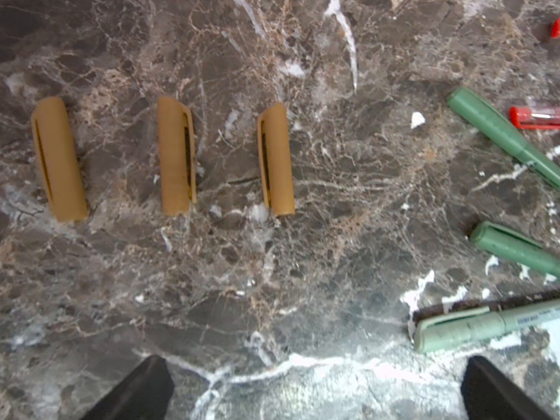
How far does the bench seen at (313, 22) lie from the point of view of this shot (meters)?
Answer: Close to 0.188 meters.
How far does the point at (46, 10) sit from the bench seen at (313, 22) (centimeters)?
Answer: It's about 14.2 centimeters.
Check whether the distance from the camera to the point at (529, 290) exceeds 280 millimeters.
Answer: No.
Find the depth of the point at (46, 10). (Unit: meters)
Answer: It's 0.178 meters away.
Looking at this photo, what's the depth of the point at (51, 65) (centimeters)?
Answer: 18.0 centimeters, roughly.
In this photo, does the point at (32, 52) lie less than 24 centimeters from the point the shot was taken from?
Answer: Yes.
